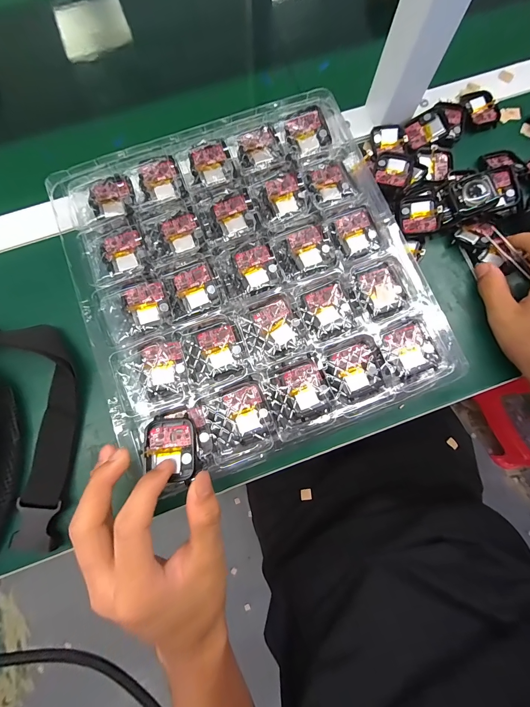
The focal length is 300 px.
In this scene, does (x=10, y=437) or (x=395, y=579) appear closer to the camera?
(x=10, y=437)

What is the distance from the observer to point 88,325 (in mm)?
231

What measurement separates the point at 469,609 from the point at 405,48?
0.519m

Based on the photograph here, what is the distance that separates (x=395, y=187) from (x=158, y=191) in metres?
0.237

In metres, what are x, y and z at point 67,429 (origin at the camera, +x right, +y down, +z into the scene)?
(-0.179, 0.069, 0.269)

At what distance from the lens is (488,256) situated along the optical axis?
30.7 cm

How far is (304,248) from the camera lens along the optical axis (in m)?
0.264

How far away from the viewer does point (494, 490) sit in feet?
3.153

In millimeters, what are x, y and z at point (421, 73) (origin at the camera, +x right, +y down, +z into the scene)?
(151, -271, 286)

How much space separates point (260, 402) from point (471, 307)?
0.791 feet

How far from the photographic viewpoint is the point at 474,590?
0.938 feet

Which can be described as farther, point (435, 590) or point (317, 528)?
point (317, 528)

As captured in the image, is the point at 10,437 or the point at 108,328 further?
the point at 10,437

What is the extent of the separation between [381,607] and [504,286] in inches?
13.38

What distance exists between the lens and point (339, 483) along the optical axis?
0.418 meters

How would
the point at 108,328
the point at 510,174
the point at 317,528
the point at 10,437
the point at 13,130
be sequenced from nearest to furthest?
the point at 108,328, the point at 10,437, the point at 510,174, the point at 317,528, the point at 13,130

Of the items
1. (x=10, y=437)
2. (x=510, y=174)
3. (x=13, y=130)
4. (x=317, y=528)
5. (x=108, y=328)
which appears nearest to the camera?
(x=108, y=328)

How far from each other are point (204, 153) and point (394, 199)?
19.8 cm

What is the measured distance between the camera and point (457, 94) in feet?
1.147

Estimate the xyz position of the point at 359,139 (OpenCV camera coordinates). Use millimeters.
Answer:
(107, -241, 334)

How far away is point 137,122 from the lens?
0.932 m

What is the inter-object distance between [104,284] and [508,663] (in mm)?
464

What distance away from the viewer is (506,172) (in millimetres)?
293
